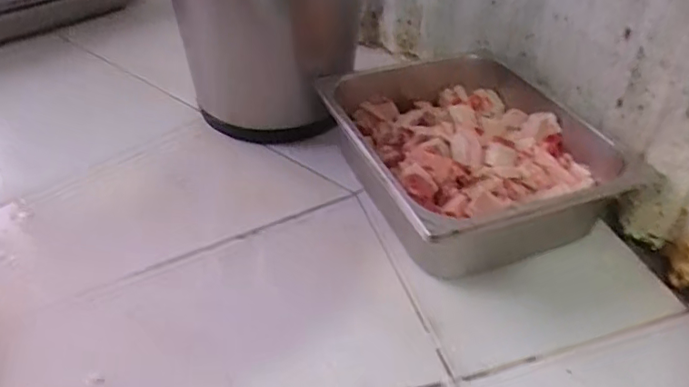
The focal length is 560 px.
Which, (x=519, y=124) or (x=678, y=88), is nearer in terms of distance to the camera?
(x=678, y=88)

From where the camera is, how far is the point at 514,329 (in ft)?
2.005

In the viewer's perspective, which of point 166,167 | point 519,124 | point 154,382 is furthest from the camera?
point 166,167

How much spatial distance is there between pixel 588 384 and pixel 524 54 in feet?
1.494

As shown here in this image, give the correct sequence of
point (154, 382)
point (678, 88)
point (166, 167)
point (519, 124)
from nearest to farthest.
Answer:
point (678, 88) < point (154, 382) < point (519, 124) < point (166, 167)

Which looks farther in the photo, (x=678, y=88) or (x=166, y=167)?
(x=166, y=167)

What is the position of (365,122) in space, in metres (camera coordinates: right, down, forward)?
(0.028, -0.094, 0.740)

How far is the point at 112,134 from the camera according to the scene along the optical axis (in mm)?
839

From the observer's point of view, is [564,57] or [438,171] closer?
[438,171]

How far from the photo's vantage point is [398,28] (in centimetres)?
99.9

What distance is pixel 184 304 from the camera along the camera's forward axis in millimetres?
601

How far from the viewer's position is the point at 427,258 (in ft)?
1.872

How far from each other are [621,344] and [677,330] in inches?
2.37

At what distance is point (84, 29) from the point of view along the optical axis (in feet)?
3.045

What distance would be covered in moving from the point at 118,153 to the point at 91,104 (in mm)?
133

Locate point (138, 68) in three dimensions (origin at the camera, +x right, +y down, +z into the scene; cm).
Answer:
(-32.3, -19.6, 88.1)

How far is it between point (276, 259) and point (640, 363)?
1.240 ft

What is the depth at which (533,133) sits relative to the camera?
0.685 meters

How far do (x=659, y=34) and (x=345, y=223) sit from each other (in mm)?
385

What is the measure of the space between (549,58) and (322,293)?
0.420 m

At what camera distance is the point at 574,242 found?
1.988 feet

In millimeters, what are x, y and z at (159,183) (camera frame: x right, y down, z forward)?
(-269, -14, 818)

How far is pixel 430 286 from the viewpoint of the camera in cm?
59.1
